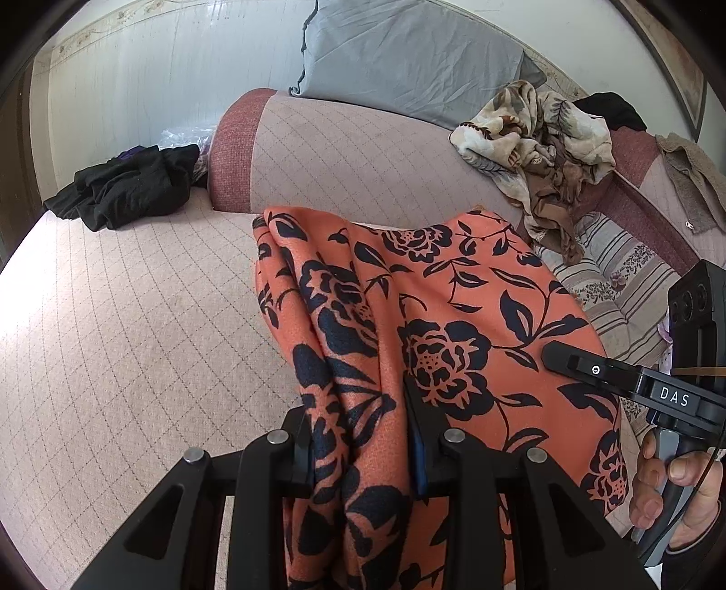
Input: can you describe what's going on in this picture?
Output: black grippers are holding up a piece of fabric with a dark floral print over a pale quilted couch or bed. more clothes and a big cushion are lying around behind it, and a hand is holding one of the grippers on the right.
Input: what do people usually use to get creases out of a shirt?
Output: an iron or a steamer
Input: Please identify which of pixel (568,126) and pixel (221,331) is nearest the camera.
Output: pixel (221,331)
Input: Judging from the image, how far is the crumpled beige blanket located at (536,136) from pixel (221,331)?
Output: 33.2 inches
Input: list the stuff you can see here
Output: floral cloth, black grippers, a hand, grey cushion, black fabric, patterned scarf, quilted seat
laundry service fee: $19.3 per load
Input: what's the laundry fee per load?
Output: $19.3
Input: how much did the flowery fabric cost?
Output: can't tell from the photo
